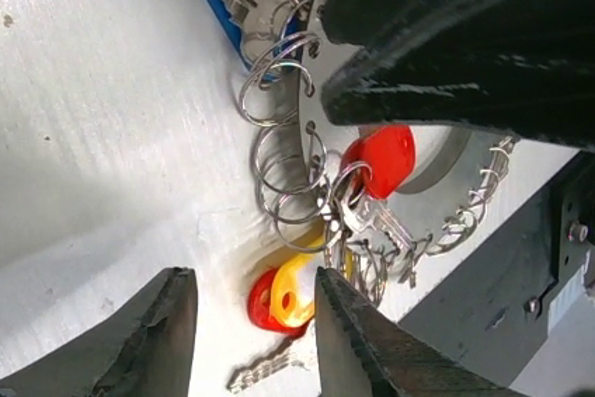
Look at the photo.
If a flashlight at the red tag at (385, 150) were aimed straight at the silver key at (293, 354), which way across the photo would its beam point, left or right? Left.
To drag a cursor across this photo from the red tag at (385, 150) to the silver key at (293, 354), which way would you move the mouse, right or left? Left.
